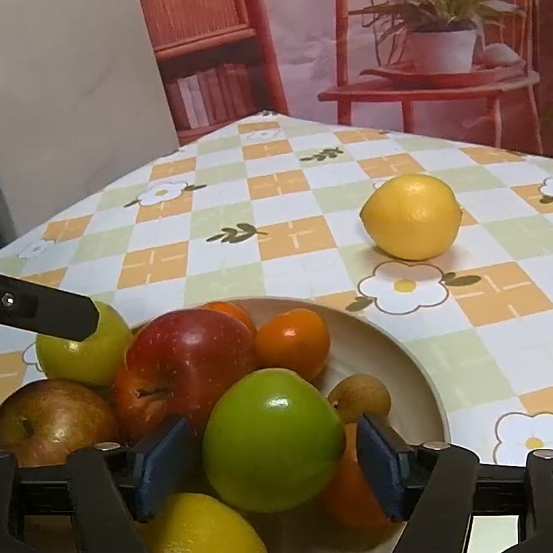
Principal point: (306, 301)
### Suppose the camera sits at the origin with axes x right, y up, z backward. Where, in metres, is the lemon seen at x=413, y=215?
(0.085, 0.054, -0.295)

